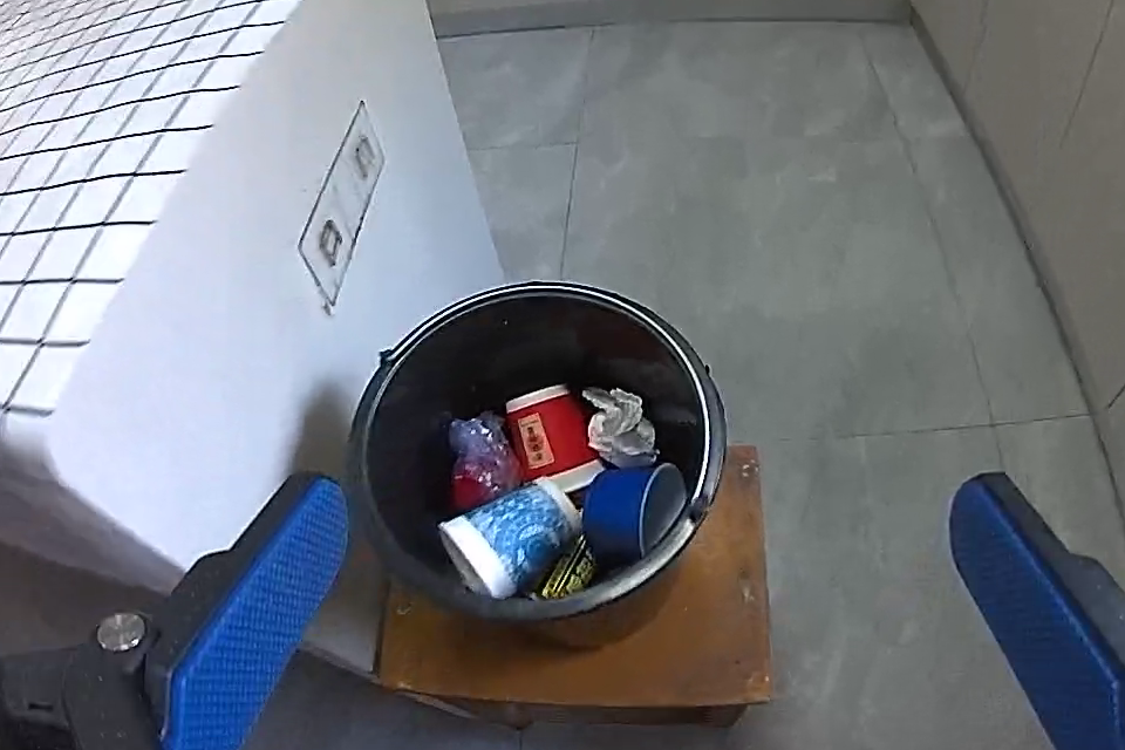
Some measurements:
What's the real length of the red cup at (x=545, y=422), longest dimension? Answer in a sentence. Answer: The overall length of the red cup at (x=545, y=422) works out to 0.083 m.
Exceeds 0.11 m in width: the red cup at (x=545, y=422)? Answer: no
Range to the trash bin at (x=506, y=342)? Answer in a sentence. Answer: Along the camera's viewing axis, the trash bin at (x=506, y=342) is 0.542 m out.
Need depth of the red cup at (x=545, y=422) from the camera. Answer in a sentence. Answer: Along the camera's viewing axis, the red cup at (x=545, y=422) is 0.544 m out.
